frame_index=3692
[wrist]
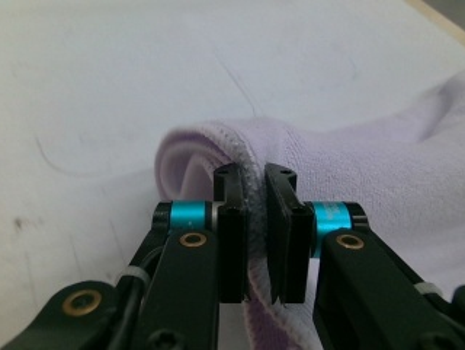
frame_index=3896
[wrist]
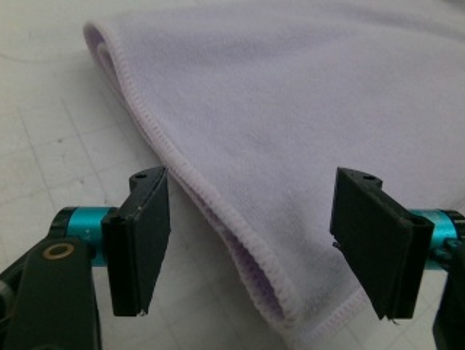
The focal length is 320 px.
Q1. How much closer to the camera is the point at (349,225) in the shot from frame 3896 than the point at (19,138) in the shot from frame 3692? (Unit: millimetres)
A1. 79 millimetres.

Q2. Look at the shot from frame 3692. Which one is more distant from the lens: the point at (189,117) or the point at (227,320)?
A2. The point at (189,117).

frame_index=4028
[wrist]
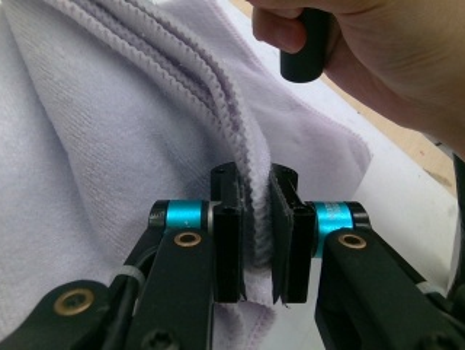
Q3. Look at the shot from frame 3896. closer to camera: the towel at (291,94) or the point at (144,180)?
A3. The point at (144,180).

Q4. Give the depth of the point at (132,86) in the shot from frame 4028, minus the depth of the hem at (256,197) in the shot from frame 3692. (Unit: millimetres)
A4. 26 millimetres.

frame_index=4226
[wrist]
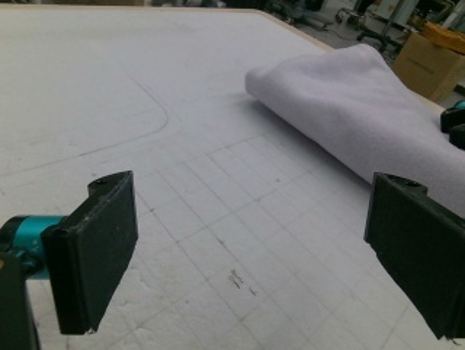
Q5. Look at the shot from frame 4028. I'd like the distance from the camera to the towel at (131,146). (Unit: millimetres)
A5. 126 millimetres.

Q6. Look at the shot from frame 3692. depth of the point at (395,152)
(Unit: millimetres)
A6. 183 millimetres.

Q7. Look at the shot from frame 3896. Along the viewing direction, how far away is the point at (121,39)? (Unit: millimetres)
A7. 144 millimetres.

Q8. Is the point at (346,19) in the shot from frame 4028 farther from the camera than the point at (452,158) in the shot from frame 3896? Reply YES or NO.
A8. NO.

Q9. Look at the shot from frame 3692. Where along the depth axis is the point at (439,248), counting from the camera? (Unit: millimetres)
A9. 179 millimetres.

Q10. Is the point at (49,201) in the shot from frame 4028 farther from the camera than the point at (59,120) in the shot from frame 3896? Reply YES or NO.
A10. NO.

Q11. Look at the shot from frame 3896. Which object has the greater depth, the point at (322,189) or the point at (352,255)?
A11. The point at (322,189).

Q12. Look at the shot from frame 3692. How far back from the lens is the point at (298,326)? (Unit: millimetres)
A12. 92 millimetres.

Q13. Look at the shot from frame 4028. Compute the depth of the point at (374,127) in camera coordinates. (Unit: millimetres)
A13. 306 millimetres.

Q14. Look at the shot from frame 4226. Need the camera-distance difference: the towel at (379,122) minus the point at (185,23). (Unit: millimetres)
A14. -185 millimetres.

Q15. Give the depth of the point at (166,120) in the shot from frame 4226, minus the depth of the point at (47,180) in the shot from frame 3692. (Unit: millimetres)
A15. 67 millimetres.

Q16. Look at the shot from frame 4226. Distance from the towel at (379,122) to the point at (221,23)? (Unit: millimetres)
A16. 314 millimetres.

